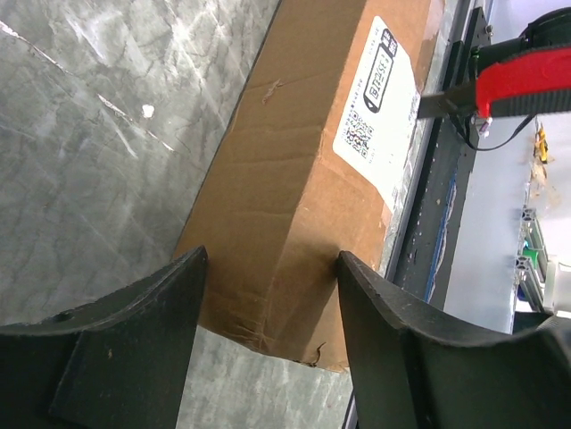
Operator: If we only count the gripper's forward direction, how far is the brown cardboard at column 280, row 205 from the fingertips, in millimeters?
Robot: 10
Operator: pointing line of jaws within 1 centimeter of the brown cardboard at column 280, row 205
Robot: no
